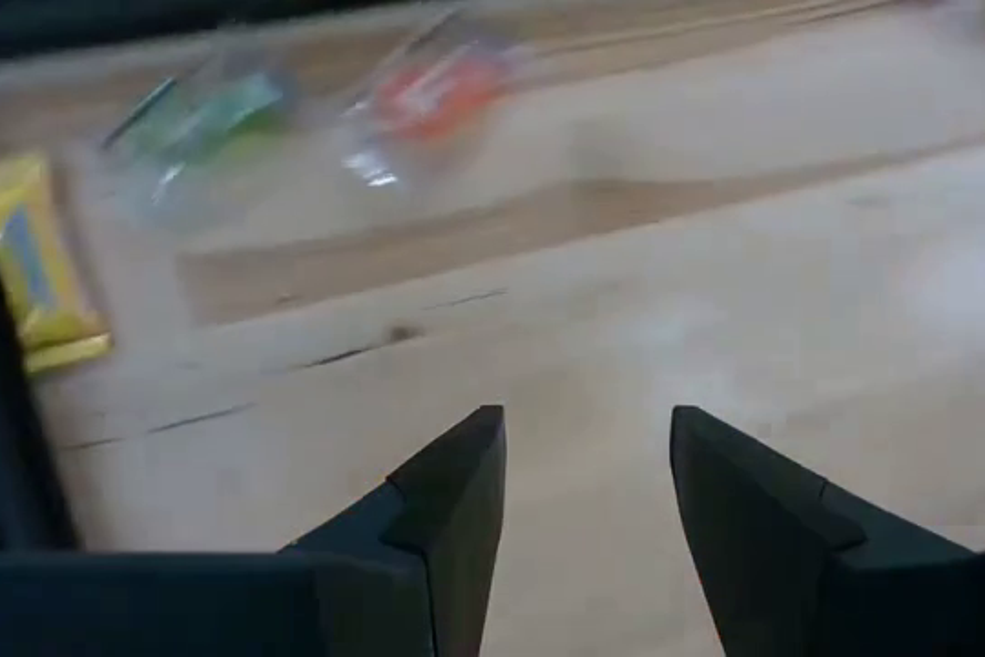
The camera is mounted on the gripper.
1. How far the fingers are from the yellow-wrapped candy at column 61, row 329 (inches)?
7.1 inches
